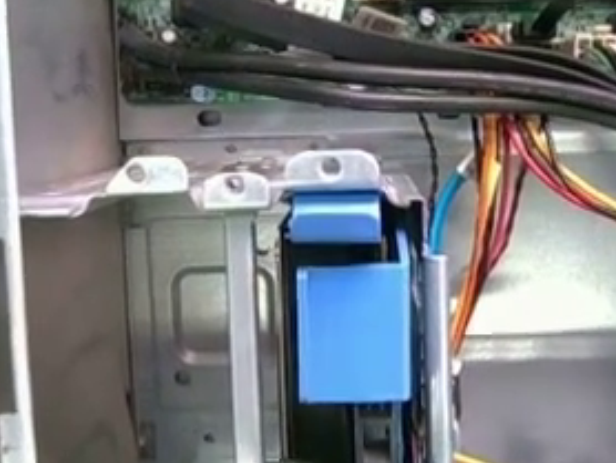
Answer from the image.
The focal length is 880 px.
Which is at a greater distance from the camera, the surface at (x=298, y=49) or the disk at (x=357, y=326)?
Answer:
The surface at (x=298, y=49)
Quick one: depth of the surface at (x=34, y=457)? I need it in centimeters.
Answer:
16.3 centimeters
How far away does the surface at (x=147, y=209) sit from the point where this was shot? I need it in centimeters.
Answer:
32.2 centimeters
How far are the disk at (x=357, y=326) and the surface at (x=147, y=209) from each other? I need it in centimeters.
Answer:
17.3 centimeters
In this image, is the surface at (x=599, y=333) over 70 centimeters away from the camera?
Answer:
No
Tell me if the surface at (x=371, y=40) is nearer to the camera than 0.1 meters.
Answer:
No
